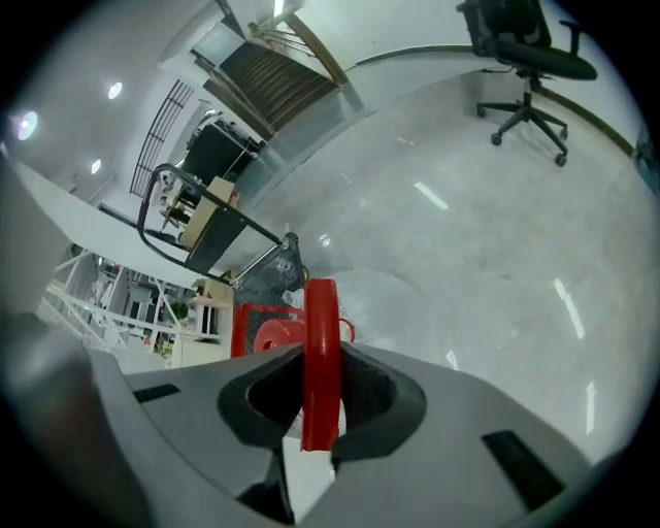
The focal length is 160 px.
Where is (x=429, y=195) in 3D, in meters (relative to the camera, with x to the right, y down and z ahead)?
(0.485, -0.338, 0.615)

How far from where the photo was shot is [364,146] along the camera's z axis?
30.58 inches

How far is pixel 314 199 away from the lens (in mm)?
1022

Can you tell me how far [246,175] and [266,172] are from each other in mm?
664

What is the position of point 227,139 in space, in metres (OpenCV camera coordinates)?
(-1.254, -1.625, 1.452)

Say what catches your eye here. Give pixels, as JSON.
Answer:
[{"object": "red handle", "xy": [319, 339]}]

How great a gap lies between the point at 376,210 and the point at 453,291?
1.689 ft

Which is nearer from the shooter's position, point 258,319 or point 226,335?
point 258,319

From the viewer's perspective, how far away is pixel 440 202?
576mm

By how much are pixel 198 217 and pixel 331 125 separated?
1.266 m

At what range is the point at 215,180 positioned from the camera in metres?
1.133

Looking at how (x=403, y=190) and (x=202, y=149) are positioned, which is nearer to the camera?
(x=403, y=190)

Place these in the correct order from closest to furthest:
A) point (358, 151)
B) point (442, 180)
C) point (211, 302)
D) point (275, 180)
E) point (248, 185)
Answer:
point (442, 180), point (358, 151), point (275, 180), point (211, 302), point (248, 185)

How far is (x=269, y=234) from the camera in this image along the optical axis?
699 mm

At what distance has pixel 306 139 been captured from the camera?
1002mm

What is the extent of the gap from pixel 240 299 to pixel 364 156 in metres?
1.163

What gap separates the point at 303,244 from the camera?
3.224ft

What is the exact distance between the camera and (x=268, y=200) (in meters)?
0.958
